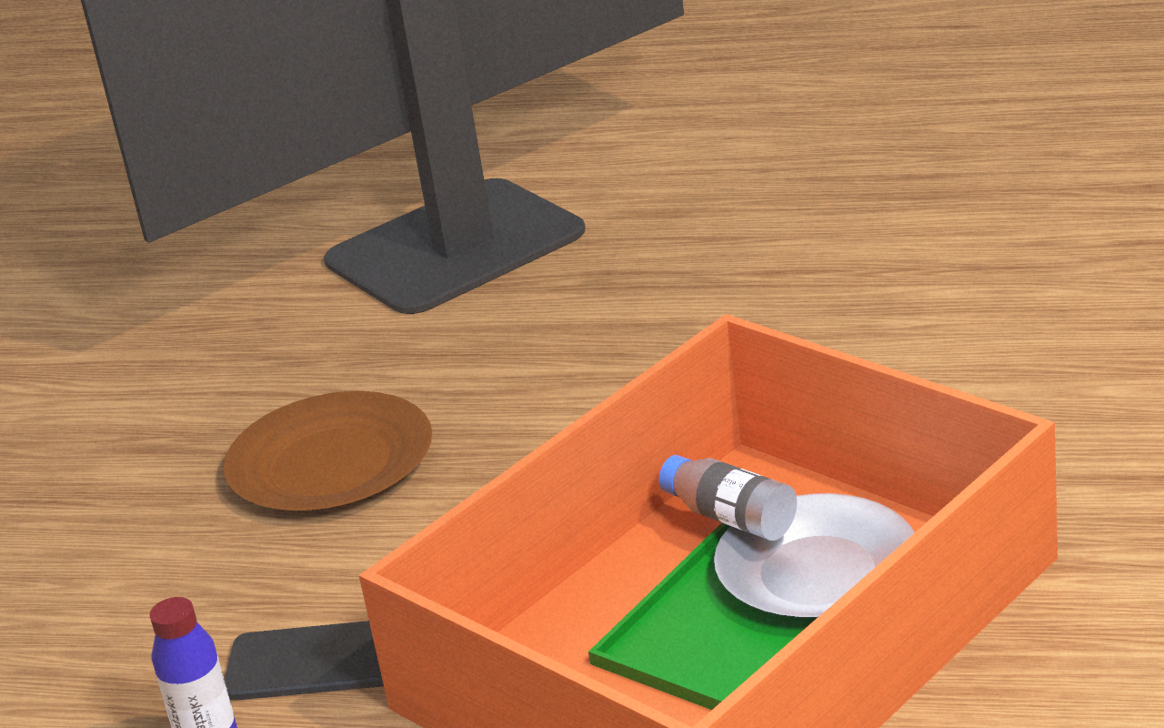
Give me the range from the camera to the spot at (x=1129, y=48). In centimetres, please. 234 centimeters
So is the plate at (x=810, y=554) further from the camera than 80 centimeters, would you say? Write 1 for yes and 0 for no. 1
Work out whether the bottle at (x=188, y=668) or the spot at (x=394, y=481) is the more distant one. the spot at (x=394, y=481)
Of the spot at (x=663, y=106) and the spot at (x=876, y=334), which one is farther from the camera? the spot at (x=663, y=106)
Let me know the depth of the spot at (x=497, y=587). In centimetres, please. 161 centimeters
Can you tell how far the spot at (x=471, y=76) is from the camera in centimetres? 209 centimeters
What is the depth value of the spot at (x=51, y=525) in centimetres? 183 centimeters
